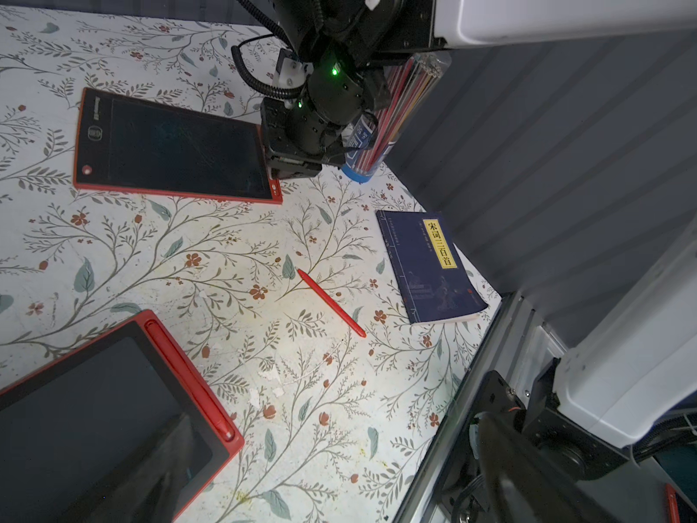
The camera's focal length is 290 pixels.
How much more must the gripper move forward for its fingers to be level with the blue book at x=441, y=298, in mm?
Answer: 303 mm forward.
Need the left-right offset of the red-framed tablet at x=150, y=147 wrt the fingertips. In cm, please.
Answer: About 21.7 cm left.
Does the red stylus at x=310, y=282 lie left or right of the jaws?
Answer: Left!
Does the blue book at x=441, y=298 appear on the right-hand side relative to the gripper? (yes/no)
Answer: yes
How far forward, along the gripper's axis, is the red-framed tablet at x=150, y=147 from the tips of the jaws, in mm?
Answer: 308 mm in the pointing direction.
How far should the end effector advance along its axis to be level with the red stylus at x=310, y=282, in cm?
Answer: Roughly 25.1 cm.
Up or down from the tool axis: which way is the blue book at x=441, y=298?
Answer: It's down.
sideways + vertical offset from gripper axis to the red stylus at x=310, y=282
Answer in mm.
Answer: Move 26 mm left and 99 mm down.
